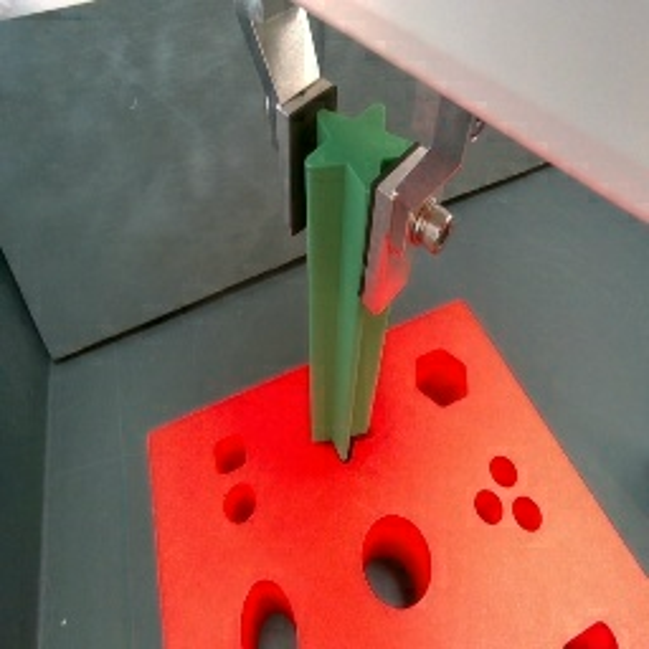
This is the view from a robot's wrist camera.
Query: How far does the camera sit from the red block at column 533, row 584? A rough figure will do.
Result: 0.20 meters
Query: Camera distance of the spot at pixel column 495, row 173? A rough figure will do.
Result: 0.44 meters
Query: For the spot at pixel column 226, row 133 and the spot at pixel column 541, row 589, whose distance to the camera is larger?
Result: the spot at pixel column 226, row 133
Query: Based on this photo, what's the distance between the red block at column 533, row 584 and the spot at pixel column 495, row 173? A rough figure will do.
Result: 0.35 meters
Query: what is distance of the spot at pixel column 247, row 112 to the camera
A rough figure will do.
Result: 0.37 meters
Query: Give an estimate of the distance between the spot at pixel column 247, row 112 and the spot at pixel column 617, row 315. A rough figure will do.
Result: 0.36 meters
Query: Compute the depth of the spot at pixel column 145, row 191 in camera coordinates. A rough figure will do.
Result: 0.35 meters
